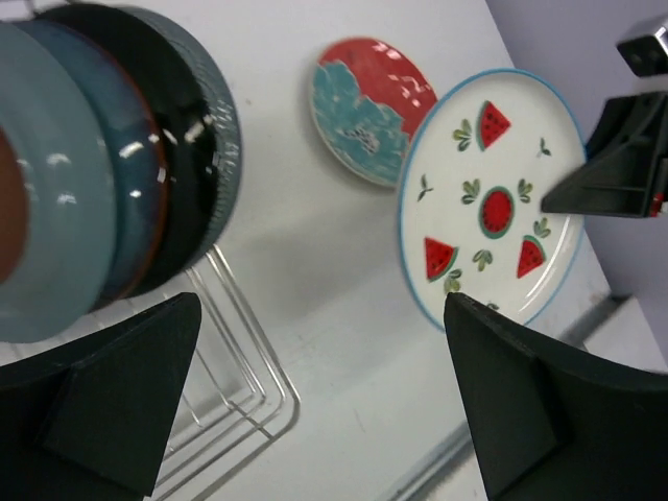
the red-and-teal plate located at column 365, row 104 camera distance: 0.541 m.
the red-and-teal plate located at column 365, row 104 left-right relation to gripper: Right.
